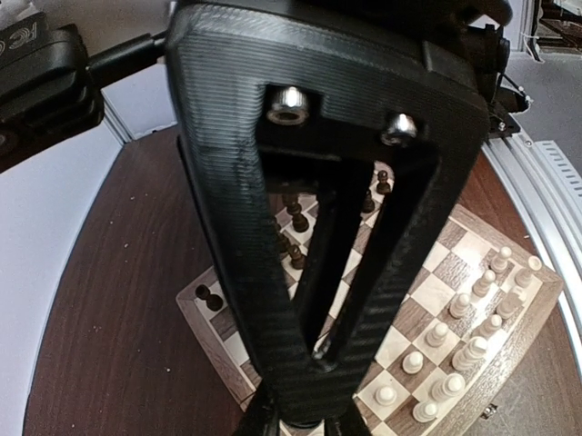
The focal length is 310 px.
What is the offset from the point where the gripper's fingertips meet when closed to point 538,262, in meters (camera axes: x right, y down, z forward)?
(0.200, -0.023, 0.110)

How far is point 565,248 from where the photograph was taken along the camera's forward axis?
248mm

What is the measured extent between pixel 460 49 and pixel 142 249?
1.478ft

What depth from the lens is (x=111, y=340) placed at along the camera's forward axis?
328mm

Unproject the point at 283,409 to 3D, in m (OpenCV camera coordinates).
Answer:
(-0.004, 0.041, 0.061)

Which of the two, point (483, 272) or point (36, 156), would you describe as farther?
point (36, 156)

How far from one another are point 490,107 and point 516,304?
1.102 feet

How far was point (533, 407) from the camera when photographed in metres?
0.179

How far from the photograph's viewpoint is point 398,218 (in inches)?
2.41

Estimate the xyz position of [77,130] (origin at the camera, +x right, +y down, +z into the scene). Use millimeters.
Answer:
(-60, -26, 65)

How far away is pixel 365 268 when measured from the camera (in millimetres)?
64

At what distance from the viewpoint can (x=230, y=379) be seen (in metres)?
0.245

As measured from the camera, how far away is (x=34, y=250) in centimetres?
40.5

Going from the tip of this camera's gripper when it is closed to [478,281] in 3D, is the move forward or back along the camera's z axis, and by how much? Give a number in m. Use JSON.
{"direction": "forward", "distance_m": 0.137}

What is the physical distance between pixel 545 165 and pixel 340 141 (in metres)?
0.419

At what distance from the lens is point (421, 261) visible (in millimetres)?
61

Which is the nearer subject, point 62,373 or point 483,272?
point 483,272

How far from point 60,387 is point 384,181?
1.665ft

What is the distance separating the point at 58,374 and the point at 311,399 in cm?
46.3

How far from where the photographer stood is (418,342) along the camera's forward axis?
0.225 metres

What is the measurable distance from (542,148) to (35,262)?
0.837 m

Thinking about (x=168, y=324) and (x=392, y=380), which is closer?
(x=392, y=380)

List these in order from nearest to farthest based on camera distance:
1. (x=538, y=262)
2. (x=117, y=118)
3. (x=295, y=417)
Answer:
(x=295, y=417) → (x=538, y=262) → (x=117, y=118)

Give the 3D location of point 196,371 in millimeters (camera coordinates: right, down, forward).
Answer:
(-107, 150, 282)

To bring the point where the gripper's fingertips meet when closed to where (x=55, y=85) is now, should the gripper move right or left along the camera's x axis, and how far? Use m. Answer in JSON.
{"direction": "left", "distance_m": 0.054}

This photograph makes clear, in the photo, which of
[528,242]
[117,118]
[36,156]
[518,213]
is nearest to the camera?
[528,242]

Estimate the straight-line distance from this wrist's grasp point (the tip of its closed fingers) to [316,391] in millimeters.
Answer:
36
